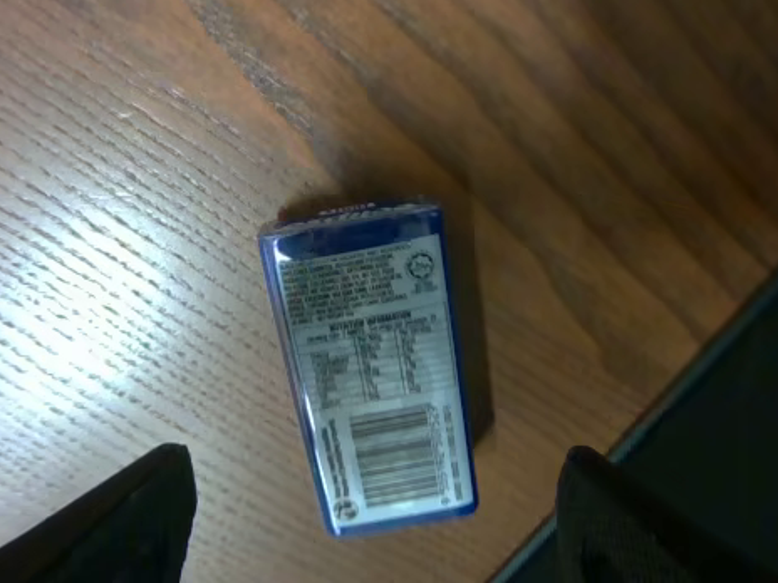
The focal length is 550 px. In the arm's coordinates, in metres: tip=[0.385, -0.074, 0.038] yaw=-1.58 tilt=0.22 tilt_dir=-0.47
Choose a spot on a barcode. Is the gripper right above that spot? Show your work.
Barcode: at (391, 433)
Where the gripper would land: (355, 404)
Gap right in the picture ≈ 0.008 m
Gap up in the picture ≈ -0.008 m
Picture right, in the arm's axes = (cos(yaw), sin(yaw)) = (cos(-1.58), sin(-1.58)) = (-0.009, -1.000)
Picture up, in the arm's axes = (-sin(yaw), cos(yaw)) = (1.000, -0.009)
Move = gap right * picture right + gap up * picture up = 0.008 * (-0.009, -1.000) + (-0.008) * (1.000, -0.009) = (-0.008, -0.008) m
Target = tip + move = (0.385, -0.074) + (-0.008, -0.008) = (0.377, -0.082) m
Distance to move = sqrt((-0.008)^2 + (-0.008)^2) = 0.011 m
Lined up (within 0.02 m)? 0.011 < 0.02, so yes
